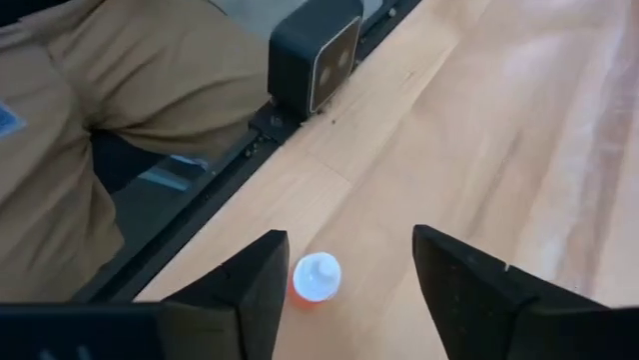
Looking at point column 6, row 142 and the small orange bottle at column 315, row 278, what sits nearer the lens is the small orange bottle at column 315, row 278.
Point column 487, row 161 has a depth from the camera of 20.0 cm.
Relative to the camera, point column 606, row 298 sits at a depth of 17.4 cm.
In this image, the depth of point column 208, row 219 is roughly 15.6 cm.
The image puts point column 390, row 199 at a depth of 17.7 cm.
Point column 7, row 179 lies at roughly 34.6 cm from the camera.
